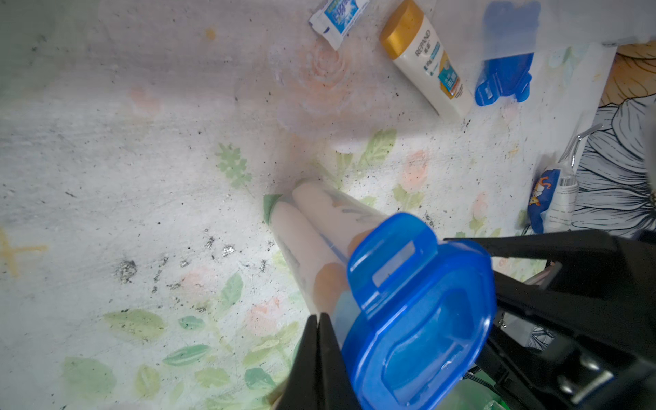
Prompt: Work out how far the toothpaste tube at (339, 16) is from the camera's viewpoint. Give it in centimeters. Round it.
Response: I'd estimate 18 centimeters.

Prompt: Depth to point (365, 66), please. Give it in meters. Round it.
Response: Its depth is about 0.21 meters.

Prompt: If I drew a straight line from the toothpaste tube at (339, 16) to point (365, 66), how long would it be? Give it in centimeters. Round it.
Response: roughly 5 centimeters

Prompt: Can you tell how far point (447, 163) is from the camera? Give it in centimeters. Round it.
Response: Point (447, 163) sits about 29 centimeters away.

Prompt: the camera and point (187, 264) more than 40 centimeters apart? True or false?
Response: false

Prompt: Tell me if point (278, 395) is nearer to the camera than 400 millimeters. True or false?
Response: true

